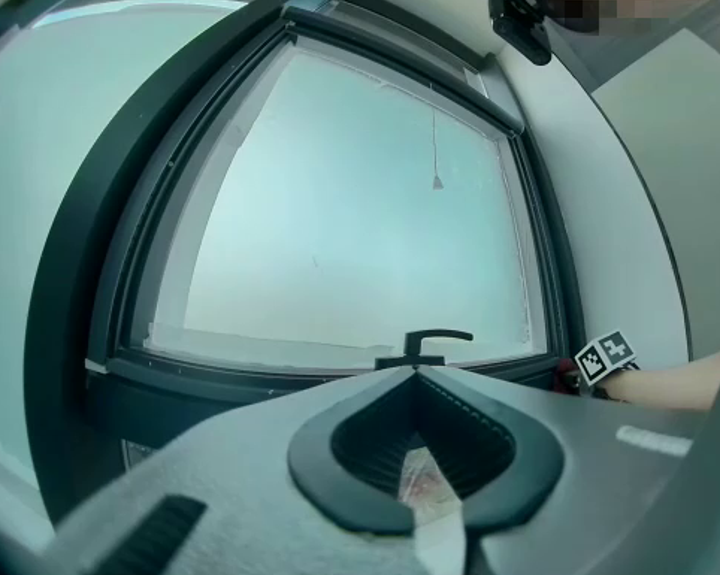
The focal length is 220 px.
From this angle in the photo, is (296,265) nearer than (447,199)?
Yes

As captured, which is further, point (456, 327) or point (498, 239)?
point (498, 239)

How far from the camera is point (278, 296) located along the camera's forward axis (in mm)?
337

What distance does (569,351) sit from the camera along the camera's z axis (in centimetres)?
40.3

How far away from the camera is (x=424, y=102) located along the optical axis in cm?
52.9

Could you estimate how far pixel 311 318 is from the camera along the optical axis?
345mm

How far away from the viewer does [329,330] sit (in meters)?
0.349

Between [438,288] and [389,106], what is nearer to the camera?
[438,288]

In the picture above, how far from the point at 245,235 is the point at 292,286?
107 mm

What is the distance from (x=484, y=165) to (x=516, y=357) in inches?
22.34

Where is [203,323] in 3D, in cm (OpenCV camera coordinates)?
(-21.9, 5.3, 30.0)

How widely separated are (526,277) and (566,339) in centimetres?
20.0

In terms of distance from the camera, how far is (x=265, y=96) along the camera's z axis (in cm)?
38.0

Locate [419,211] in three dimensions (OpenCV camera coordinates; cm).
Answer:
(12.1, -16.1, 44.5)

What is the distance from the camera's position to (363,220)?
15.80 inches

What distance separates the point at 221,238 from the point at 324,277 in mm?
169

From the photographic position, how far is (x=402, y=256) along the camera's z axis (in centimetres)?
41.1

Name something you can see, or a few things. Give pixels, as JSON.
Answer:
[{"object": "window", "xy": [360, 209]}]
